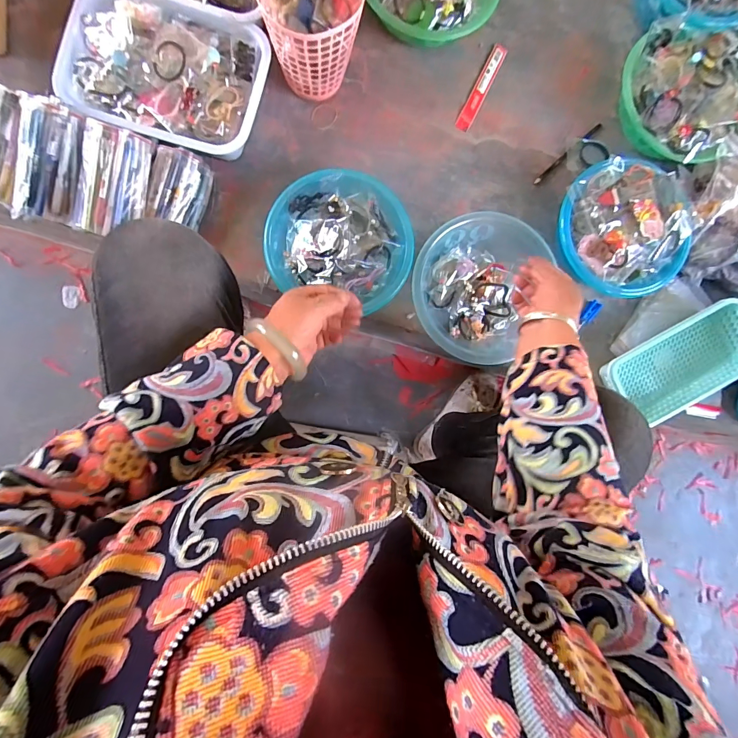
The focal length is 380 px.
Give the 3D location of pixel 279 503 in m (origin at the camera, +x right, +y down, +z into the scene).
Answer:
(-0.052, 0.079, 0.222)

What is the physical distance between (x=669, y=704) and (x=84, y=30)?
0.95m

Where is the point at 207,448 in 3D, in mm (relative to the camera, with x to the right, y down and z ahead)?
(-139, 68, 328)

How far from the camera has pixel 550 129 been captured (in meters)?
0.71

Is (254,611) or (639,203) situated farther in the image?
(639,203)

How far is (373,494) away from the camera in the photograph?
22.0 centimetres

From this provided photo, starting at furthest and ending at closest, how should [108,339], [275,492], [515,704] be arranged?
[108,339]
[275,492]
[515,704]

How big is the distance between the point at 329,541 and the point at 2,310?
100.3cm

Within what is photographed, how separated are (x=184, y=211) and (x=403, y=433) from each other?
591mm

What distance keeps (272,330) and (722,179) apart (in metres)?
0.83

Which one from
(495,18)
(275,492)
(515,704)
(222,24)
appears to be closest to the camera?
(515,704)

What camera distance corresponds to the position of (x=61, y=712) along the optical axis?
13.6 cm

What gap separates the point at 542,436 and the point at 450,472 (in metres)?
0.15

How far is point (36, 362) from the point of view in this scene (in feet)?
2.56

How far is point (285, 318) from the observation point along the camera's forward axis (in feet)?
1.19

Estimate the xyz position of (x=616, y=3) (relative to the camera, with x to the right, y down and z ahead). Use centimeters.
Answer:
(47.3, -69.8, 72.7)

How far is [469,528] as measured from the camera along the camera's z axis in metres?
0.24

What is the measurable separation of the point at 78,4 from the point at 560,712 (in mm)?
921

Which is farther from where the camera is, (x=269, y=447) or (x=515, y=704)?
(x=269, y=447)

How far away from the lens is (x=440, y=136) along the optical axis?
2.217 feet

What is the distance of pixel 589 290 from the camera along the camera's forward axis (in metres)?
0.69

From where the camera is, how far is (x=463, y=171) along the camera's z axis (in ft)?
2.21
